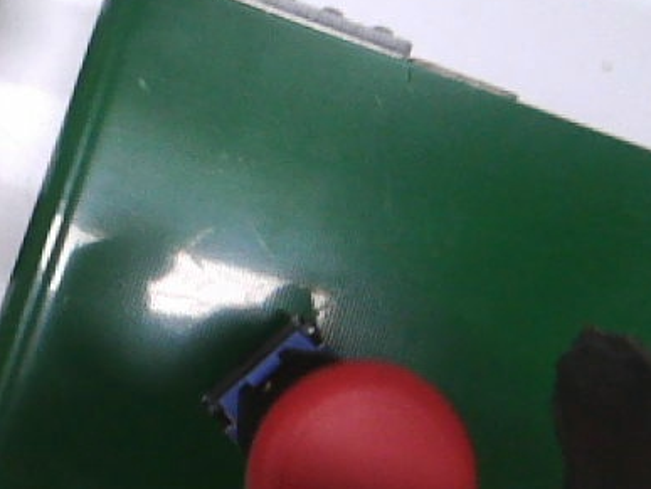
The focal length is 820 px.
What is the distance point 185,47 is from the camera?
0.663 feet

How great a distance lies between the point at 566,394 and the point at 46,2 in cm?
21.9

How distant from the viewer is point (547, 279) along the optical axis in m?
0.23

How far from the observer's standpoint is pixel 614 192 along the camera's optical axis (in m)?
0.23

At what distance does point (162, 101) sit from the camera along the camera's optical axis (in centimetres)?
20.1

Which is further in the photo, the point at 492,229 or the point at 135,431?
the point at 492,229

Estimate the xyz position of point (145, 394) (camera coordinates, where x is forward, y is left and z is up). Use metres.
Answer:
(0.199, 0.044, -0.036)

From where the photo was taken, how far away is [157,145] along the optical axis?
20.1cm

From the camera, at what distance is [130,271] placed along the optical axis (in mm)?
199

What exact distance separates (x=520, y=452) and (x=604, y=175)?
0.08 meters

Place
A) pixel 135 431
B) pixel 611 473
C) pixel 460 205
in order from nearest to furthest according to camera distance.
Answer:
pixel 611 473
pixel 135 431
pixel 460 205

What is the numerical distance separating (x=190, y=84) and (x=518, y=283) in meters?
0.10

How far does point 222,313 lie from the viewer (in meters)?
0.20

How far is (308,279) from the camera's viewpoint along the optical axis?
210 mm

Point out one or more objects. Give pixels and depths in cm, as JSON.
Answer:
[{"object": "red button", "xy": [362, 481], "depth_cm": 14.4}, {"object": "glossy green belt", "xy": [436, 261], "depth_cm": 21.7}]

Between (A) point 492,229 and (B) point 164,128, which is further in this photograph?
(A) point 492,229

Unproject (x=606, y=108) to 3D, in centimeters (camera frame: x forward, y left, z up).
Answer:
(30.8, -10.2, 5.0)

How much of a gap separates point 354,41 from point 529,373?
0.10m
